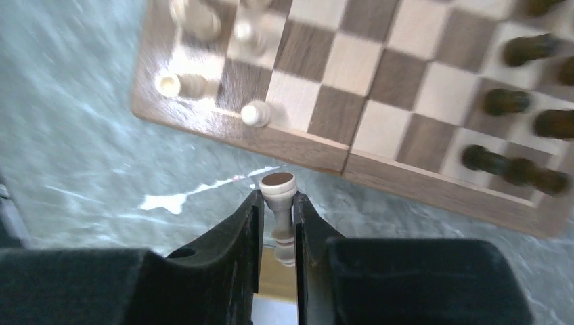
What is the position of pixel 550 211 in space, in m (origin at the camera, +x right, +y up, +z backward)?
(0.160, -0.031, -0.180)

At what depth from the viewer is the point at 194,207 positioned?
0.225m

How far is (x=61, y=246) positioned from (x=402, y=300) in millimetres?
299

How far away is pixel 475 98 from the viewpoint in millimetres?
170

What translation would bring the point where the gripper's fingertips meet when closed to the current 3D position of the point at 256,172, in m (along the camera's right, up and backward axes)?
(-0.020, 0.010, -0.067)

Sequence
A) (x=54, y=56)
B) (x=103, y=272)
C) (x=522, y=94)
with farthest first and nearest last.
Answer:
(x=54, y=56), (x=522, y=94), (x=103, y=272)

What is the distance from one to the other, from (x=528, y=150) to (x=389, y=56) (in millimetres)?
101

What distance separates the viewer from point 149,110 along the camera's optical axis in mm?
188

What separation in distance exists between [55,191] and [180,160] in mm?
110

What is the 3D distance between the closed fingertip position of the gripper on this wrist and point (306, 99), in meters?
0.065

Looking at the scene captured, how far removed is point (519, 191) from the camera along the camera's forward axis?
17.9 centimetres

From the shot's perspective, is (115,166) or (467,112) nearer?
(467,112)

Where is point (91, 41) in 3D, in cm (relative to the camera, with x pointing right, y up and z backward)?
(-14.3, 8.5, -20.7)

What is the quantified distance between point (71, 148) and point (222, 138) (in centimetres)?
13.1

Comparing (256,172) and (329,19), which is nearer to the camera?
(329,19)

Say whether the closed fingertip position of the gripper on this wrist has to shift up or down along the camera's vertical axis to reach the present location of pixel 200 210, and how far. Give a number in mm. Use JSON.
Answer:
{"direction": "down", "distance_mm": 20}

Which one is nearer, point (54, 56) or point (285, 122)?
point (285, 122)

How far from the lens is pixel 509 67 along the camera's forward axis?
0.542ft

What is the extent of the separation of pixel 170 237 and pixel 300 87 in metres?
0.156

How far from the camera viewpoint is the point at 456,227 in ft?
0.697

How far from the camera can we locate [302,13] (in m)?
0.169

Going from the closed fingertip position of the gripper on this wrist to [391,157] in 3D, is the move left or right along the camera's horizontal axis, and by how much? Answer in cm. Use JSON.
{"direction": "right", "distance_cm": 6.7}

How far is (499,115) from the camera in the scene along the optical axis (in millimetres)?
166

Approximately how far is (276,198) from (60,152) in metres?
0.196

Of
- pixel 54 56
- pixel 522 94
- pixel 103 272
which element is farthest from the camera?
pixel 54 56

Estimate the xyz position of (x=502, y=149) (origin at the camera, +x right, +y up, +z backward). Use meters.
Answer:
(0.126, 0.007, -0.175)

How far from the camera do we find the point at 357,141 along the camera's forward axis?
0.591ft
